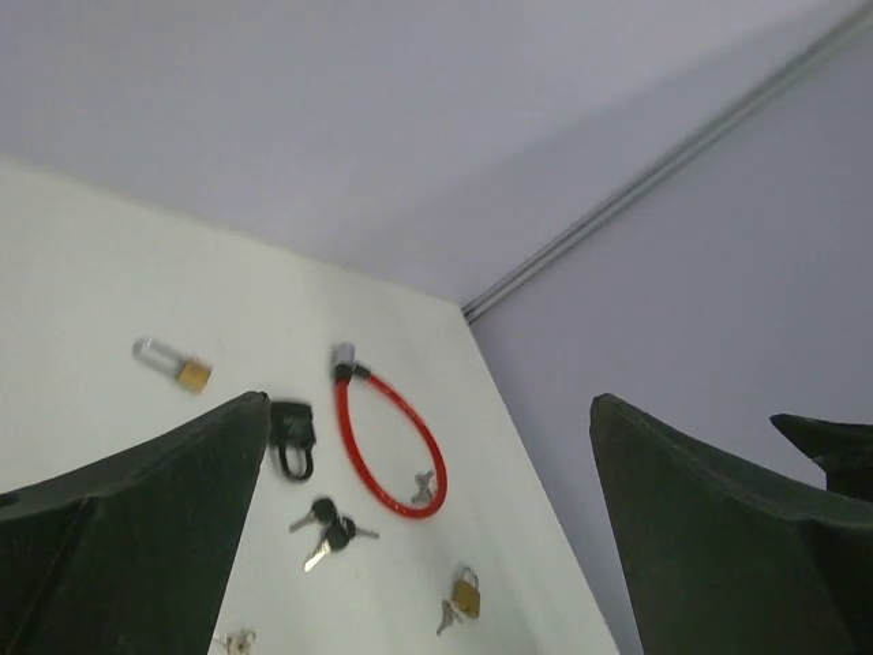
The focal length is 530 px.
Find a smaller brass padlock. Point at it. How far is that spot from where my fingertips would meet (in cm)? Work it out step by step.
Where the fingertips would meet: at (426, 402), depth ~ 14.9 cm
Smaller brass padlock: at (465, 594), depth ~ 63.7 cm
Forward = object depth - fingertip depth = 63.7 - 14.9 = 48.8 cm
Right of the fingertips ~ 3.5 cm
Down from the fingertips ~ 29.3 cm
Straight-line distance = sqrt(forward**2 + right**2 + down**2) = sqrt(48.8**2 + 3.5**2 + 29.3**2) = 57.0 cm
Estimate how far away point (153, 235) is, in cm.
60.7
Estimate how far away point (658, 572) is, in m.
0.105
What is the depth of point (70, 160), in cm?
54.1
